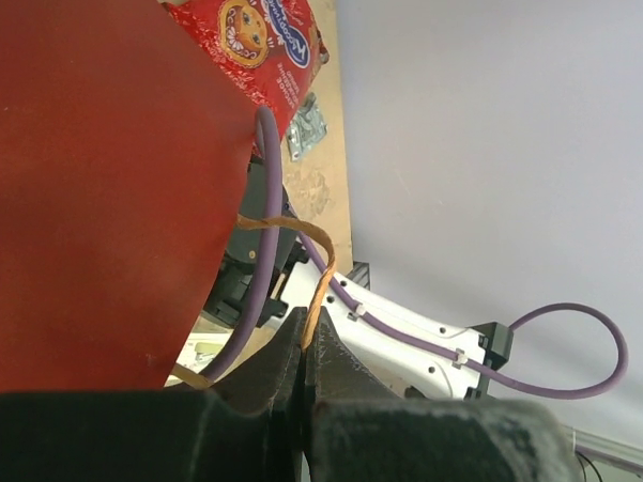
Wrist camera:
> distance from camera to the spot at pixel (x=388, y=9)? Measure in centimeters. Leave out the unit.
70
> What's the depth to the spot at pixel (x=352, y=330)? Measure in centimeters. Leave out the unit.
32
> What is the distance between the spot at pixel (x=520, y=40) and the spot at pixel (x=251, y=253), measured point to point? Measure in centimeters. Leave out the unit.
60
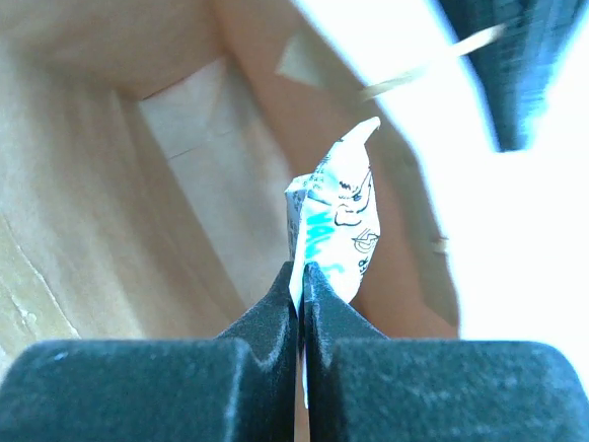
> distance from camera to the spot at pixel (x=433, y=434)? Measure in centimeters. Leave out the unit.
3
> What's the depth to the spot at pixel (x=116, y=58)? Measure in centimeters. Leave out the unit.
34
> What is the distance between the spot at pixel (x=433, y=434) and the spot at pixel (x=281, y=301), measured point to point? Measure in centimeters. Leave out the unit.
8
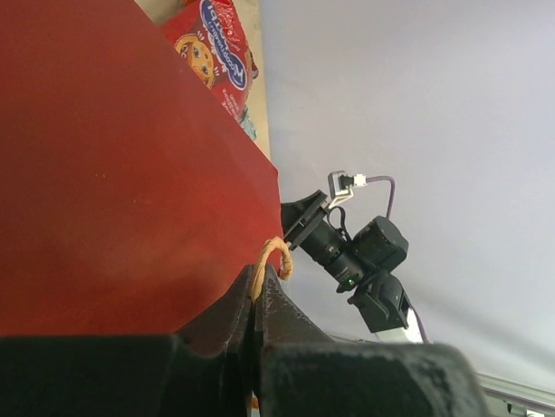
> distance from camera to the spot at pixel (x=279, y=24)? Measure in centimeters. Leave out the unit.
72
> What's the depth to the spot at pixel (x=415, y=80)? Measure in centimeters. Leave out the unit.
66
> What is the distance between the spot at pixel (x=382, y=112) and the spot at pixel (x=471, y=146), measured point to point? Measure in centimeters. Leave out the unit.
18
